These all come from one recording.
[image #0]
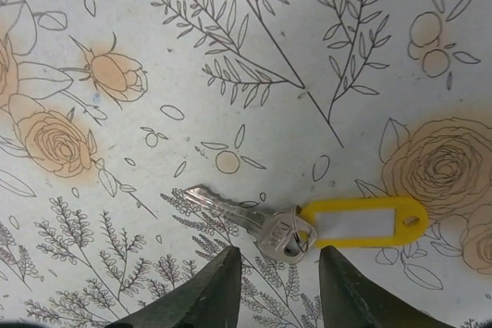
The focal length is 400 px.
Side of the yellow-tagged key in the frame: right.
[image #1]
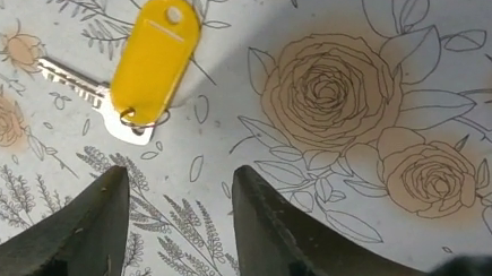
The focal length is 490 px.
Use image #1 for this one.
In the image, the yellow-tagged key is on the left.
